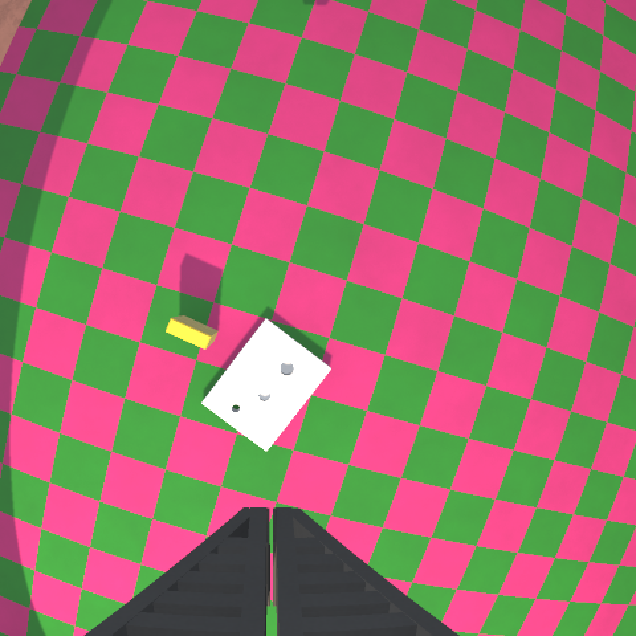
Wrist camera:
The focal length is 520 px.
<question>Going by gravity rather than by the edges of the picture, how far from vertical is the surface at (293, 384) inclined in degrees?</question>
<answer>90°</answer>
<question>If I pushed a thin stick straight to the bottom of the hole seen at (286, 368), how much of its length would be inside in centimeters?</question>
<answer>1.1 centimeters</answer>
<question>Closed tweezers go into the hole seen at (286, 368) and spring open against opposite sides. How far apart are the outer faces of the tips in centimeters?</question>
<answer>1.1 centimeters</answer>
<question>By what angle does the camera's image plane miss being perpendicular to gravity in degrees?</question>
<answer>7°</answer>
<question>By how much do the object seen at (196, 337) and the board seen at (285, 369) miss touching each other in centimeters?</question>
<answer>2.1 centimeters</answer>
